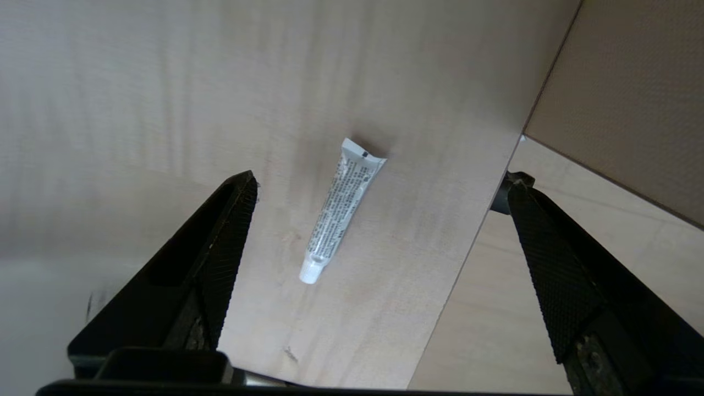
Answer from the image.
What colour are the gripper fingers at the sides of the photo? The gripper fingers are black.
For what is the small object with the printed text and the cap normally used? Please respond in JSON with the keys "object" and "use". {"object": "small squeeze tube", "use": "holding and dispensing a paste, cream or glue"}
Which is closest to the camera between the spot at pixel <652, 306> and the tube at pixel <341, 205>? The spot at pixel <652, 306>
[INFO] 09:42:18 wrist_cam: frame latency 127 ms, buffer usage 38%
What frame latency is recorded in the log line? The recorded frame latency is 127 ms.
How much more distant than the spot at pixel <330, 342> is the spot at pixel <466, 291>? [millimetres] ~776 mm
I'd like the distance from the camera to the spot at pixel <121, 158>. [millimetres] ~162 mm
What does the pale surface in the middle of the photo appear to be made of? Light wood or wood-effect board
